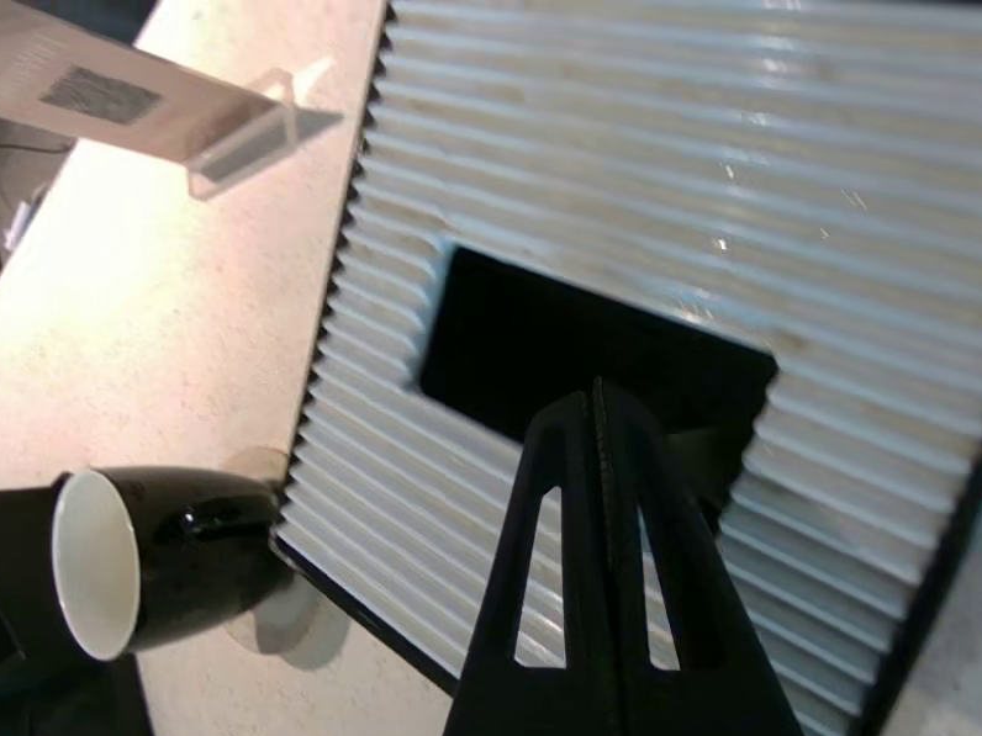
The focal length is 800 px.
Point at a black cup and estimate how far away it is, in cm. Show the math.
Position in the image: (164, 562)
Opposite edges: (158, 467), (180, 638)
Size in pixels = sqrt((180 - 158)^2 + (638 - 467)^2) = 172 px
Actual size: about 8.2 cm
Distance from the camera = focal length * actual size / size in pixels = 800 * 8.2 / 172 = 38.1 cm
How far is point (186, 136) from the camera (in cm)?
43.6
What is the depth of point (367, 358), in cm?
16.6
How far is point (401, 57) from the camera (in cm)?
15.6
